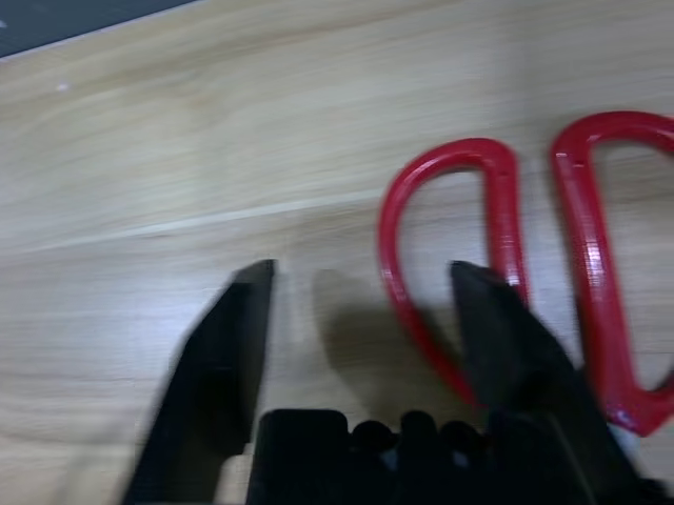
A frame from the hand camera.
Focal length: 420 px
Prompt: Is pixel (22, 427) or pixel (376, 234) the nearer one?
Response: Pixel (376, 234).

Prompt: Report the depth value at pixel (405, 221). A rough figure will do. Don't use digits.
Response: Thirteen centimetres.

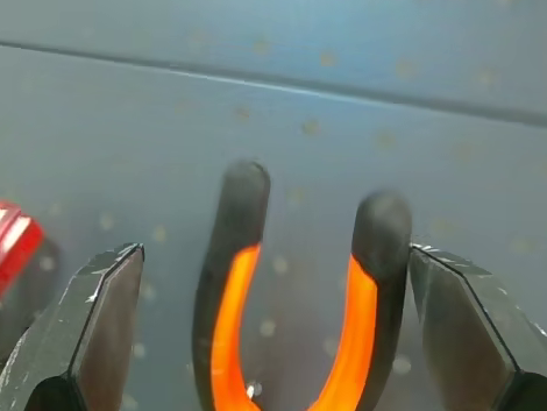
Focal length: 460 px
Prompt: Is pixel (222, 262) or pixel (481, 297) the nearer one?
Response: Pixel (481, 297).

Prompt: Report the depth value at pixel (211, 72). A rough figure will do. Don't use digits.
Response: Eighteen centimetres.

